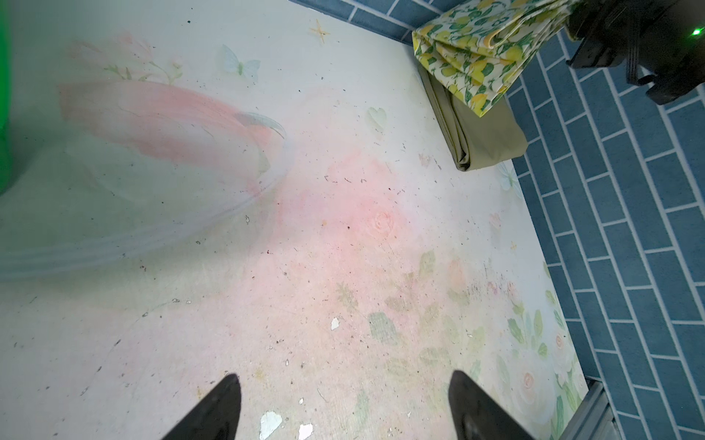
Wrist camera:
I'm trying to aim at the cream lemon-print skirt at (477,50) — tell me the sideways and up/down shift.
=> Needs 19.0 centimetres right and 14.5 centimetres up to point at the cream lemon-print skirt at (477,50).
How far away does the cream lemon-print skirt at (477,50) sit from the point where this was shot?
=> The camera is 35.7 centimetres from the cream lemon-print skirt at (477,50).
